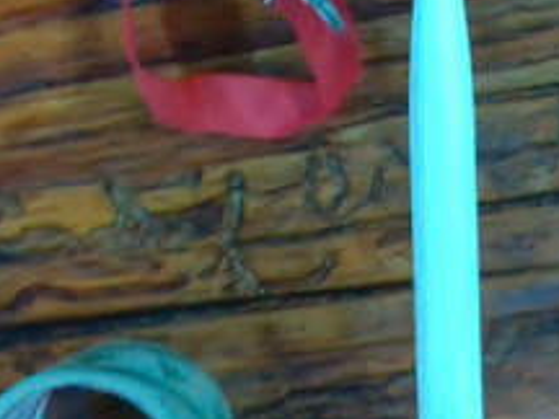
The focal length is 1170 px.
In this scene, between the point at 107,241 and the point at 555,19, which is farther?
the point at 107,241

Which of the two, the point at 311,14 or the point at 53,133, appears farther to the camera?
the point at 53,133

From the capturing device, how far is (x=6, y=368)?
52.1cm

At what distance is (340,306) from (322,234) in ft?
0.103

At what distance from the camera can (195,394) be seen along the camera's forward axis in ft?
1.578

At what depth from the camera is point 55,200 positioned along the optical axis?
0.511 meters

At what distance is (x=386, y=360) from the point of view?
0.491 metres

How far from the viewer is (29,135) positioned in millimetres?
511

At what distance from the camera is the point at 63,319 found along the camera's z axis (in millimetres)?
515

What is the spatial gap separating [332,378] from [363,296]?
0.038 metres

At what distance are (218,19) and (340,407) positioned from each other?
6.69 inches

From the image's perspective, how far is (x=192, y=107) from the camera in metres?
0.483

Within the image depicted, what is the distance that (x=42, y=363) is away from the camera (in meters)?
0.518

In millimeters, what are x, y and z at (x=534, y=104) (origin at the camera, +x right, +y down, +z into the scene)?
(104, -43, 471)

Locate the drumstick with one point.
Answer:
[443,210]

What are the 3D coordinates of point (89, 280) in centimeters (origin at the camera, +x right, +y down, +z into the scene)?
(-7.9, 3.0, 51.2)

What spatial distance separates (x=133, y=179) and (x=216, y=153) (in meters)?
0.037
